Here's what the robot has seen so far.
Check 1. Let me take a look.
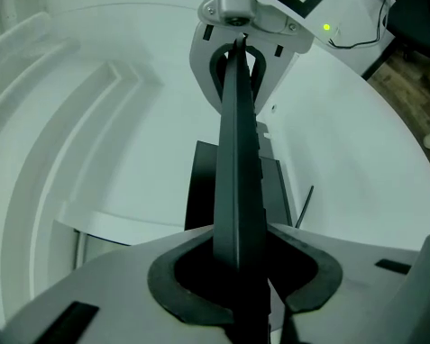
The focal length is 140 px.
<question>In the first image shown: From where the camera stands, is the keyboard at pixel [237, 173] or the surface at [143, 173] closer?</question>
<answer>keyboard at pixel [237, 173]</answer>
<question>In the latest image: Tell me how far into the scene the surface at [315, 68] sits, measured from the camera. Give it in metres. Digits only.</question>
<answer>0.48</answer>
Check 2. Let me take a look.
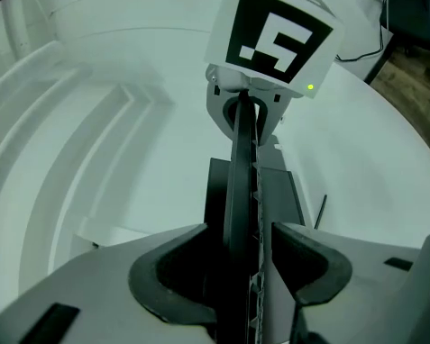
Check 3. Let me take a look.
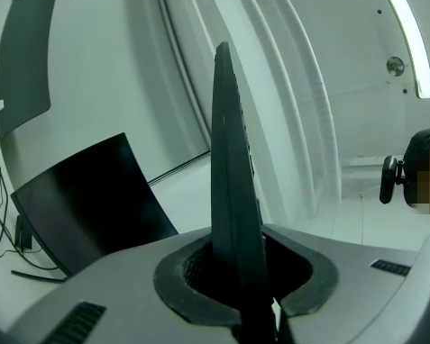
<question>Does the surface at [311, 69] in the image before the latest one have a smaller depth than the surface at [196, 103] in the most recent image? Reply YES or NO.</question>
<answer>YES.</answer>
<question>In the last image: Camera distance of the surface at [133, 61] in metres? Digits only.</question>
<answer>0.63</answer>
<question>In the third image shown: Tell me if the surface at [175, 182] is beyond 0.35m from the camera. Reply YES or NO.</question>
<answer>YES.</answer>
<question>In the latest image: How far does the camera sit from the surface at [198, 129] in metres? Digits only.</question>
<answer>0.95</answer>
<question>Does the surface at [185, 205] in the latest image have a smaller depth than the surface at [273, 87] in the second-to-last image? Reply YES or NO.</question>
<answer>NO.</answer>
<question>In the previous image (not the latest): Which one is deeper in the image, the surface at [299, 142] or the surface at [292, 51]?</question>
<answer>surface at [299, 142]</answer>
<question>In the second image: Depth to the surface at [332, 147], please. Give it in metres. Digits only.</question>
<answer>0.44</answer>
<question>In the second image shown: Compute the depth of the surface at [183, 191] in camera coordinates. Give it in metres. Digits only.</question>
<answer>0.69</answer>
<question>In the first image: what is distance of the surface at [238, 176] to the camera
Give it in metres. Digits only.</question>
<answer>0.08</answer>
